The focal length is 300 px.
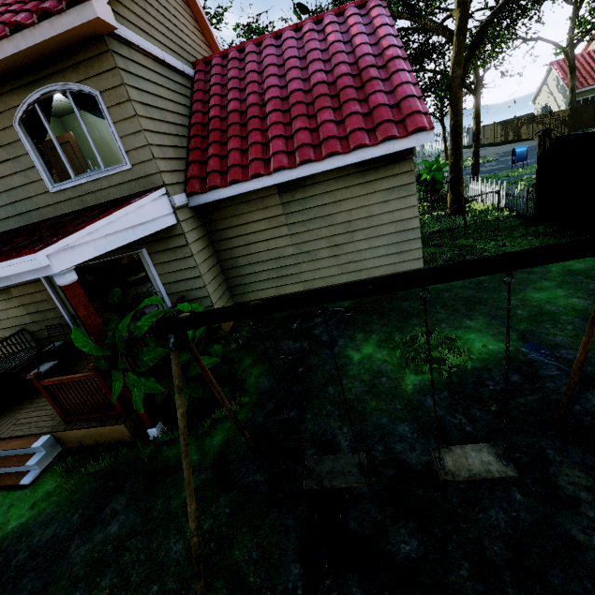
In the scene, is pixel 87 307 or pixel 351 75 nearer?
pixel 87 307

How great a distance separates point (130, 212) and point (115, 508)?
4.27 m

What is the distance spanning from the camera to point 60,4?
15.6 feet

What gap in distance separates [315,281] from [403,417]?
4.39m

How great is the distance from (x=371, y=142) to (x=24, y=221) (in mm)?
7689

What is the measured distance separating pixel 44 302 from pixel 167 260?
3697 millimetres

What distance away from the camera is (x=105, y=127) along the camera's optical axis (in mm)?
8520

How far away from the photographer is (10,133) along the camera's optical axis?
233 inches

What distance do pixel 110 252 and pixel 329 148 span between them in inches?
210

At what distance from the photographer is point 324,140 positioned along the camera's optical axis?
6.14 m

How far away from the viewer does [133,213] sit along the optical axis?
5.04 m

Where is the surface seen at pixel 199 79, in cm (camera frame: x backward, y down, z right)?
(-803, -585, -263)

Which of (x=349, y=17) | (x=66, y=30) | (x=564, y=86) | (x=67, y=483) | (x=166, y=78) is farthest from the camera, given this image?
(x=564, y=86)

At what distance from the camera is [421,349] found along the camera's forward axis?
16.5ft

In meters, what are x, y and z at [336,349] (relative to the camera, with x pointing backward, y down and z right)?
(-5.70, 1.00, 0.75)

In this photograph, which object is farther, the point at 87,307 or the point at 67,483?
the point at 67,483

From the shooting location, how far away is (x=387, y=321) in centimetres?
615

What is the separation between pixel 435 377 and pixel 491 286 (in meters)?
3.11

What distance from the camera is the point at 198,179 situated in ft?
22.0

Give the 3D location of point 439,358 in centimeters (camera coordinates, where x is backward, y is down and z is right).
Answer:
(-479, 97, 228)

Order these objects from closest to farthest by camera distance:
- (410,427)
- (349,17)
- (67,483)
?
(410,427), (67,483), (349,17)

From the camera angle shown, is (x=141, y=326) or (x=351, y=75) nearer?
(x=141, y=326)

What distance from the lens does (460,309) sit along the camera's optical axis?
5.88 meters
